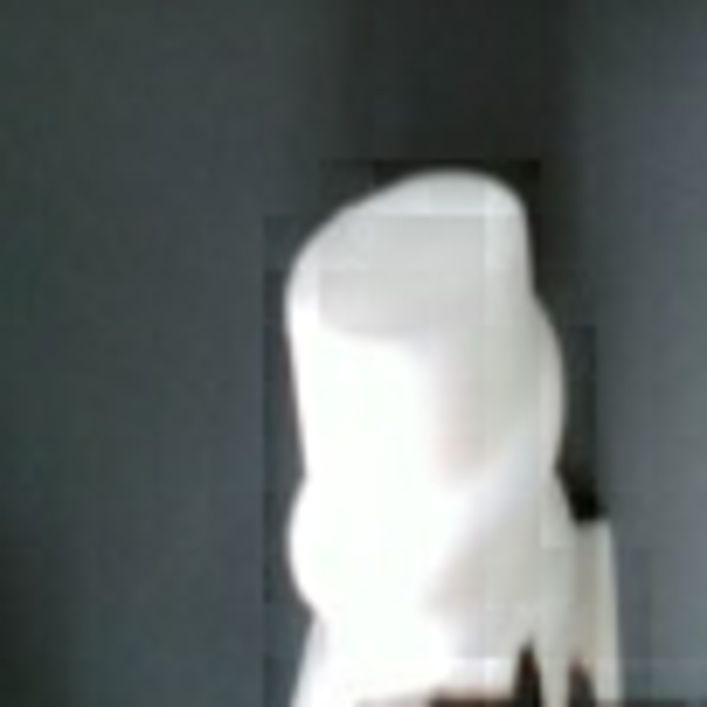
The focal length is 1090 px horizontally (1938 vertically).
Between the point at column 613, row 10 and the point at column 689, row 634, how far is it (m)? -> 0.04
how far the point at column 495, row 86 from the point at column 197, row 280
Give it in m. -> 0.03
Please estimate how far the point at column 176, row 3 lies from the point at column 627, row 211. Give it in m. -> 0.05
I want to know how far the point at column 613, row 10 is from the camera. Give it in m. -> 0.10
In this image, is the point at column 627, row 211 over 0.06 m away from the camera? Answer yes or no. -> Yes.
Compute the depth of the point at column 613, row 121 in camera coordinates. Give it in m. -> 0.10
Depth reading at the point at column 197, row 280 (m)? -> 0.12
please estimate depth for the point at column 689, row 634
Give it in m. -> 0.11
